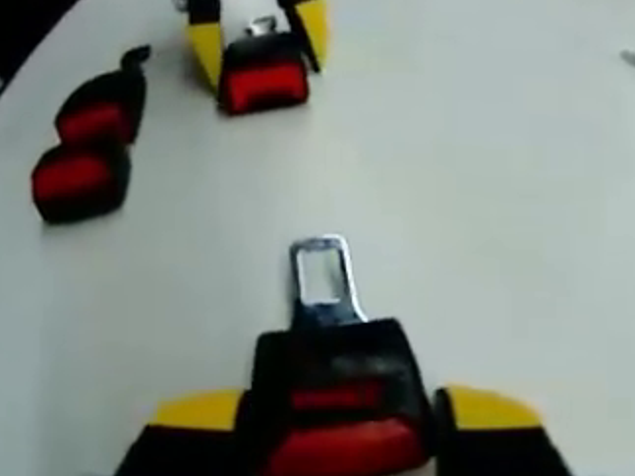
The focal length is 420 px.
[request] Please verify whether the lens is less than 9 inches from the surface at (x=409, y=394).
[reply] yep
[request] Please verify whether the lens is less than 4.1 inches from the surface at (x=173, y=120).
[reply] nope
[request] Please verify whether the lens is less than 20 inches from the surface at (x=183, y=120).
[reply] yep
